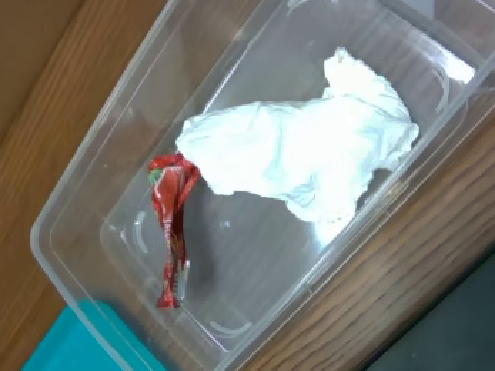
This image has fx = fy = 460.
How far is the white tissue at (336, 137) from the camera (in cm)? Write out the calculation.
Real size: about 15.7 cm
Endpoints: (217, 193), (404, 106)
Apparent size = sqrt((404 - 217)^2 + (193 - 106)^2) = 206 px
Distance = focal length * real size / apparent size = 460 * 15.7 / 206 = 35.1 cm
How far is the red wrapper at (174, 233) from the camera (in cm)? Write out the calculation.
Real size: about 13.2 cm
Endpoints: (174, 154), (174, 307)
Apparent size = 307 - 154 = 153 px
Distance = focal length * real size / apparent size = 460 * 13.2 / 153 = 39.7 cm
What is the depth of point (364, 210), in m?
0.32
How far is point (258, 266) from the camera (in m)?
0.39
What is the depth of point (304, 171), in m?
0.34
